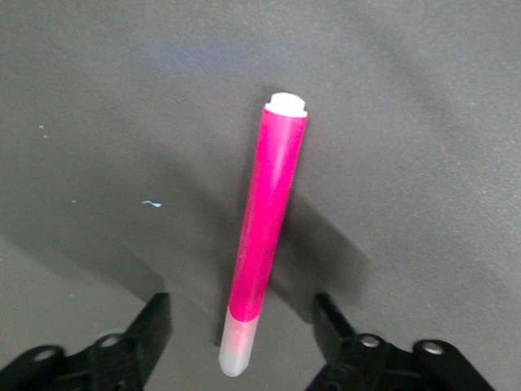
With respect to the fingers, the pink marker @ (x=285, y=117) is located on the right.
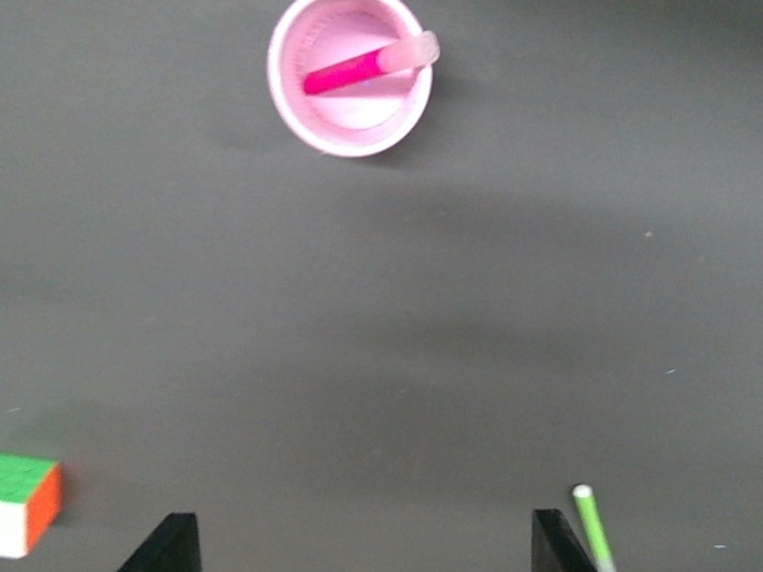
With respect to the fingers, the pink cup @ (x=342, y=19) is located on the left.
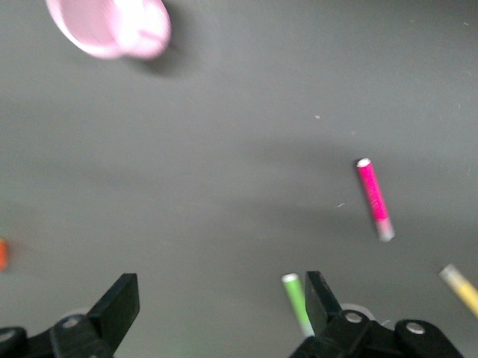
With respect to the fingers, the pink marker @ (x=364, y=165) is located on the right.
